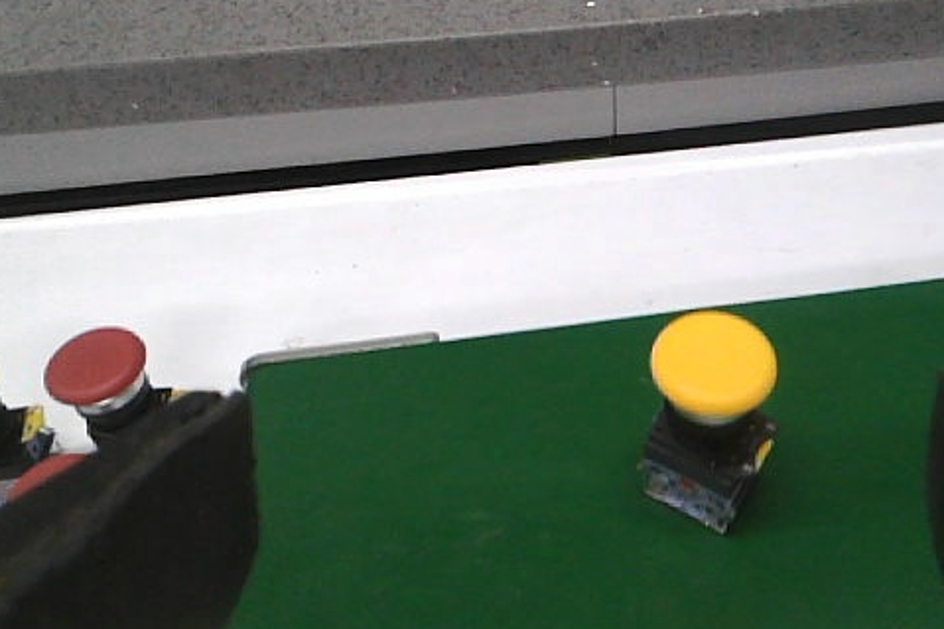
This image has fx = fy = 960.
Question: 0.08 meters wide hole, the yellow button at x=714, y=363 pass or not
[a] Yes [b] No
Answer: a

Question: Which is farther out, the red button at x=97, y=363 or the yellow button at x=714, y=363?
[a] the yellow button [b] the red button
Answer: b

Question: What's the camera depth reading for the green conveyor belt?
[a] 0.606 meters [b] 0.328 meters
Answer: b

